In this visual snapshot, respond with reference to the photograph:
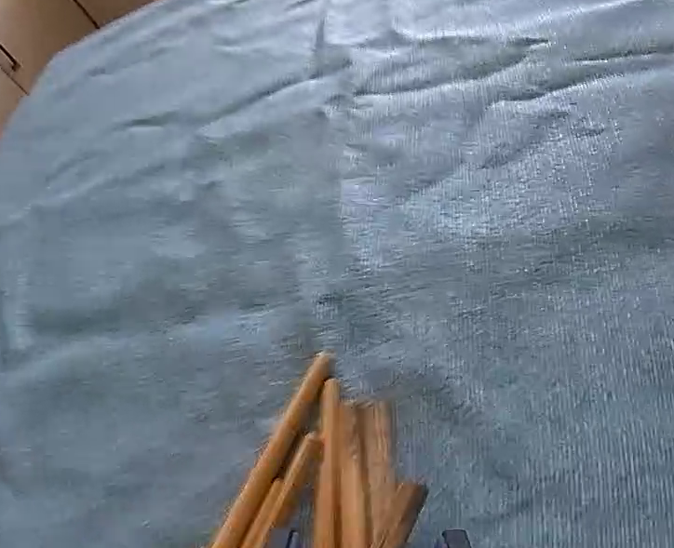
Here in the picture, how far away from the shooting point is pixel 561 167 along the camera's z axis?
7.07 inches

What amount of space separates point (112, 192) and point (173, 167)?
38mm

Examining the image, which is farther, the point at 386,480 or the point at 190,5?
the point at 190,5

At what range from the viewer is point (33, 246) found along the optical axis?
11.08 inches

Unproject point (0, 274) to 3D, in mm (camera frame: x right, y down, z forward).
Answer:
(-188, -9, 282)

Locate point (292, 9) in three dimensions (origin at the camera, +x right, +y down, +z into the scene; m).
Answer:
(-0.027, -0.159, 0.314)

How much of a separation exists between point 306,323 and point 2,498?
14.8 cm

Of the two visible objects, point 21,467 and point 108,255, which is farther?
point 108,255

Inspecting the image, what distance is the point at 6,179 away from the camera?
0.349m

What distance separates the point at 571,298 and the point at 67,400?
0.612 ft

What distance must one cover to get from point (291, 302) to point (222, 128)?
0.117m

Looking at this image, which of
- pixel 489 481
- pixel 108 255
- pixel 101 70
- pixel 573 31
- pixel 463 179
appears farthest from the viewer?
pixel 101 70

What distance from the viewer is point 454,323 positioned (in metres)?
0.162

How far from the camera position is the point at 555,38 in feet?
0.719

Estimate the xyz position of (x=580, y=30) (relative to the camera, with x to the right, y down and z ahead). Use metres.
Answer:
(0.102, -0.112, 0.218)

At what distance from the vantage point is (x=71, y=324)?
0.230 meters

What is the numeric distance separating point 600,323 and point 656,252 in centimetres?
3.1

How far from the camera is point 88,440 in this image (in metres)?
0.190

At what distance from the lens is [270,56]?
28.9 centimetres

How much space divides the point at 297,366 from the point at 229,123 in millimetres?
142

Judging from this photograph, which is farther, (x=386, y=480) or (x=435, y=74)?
(x=435, y=74)

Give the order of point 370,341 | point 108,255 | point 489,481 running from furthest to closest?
point 108,255
point 370,341
point 489,481

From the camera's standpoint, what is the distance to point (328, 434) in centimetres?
15.3
